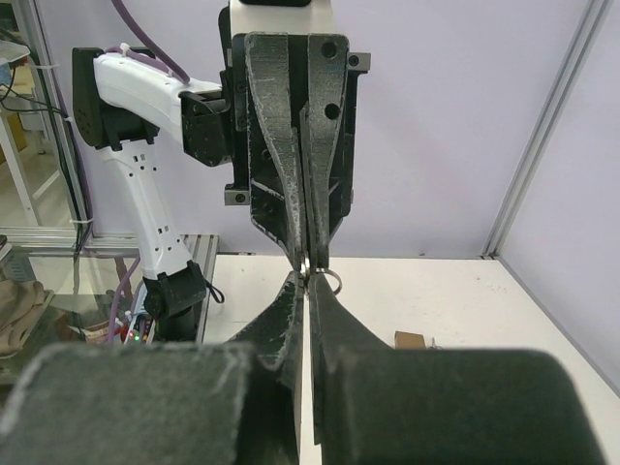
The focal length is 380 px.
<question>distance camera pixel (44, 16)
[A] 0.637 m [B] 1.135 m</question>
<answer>A</answer>
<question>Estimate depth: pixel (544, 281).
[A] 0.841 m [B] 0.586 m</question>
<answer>A</answer>
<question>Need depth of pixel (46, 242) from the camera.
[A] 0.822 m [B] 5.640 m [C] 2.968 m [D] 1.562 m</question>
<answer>A</answer>
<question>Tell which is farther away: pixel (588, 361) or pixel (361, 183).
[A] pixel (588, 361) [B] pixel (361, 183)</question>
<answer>B</answer>
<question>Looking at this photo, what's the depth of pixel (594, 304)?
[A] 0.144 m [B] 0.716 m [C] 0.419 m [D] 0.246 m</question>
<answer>B</answer>
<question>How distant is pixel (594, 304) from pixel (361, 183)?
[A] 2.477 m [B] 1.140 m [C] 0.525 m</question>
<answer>C</answer>
